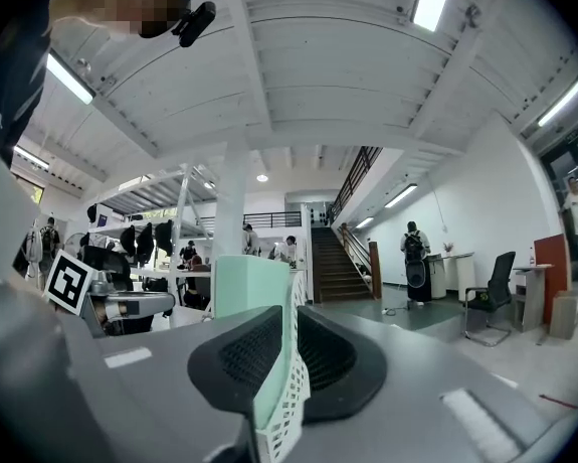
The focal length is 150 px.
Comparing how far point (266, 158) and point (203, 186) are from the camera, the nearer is point (203, 186).
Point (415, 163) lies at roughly two hundred twenty-two centimetres from the camera.
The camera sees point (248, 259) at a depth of fifteen centimetres.
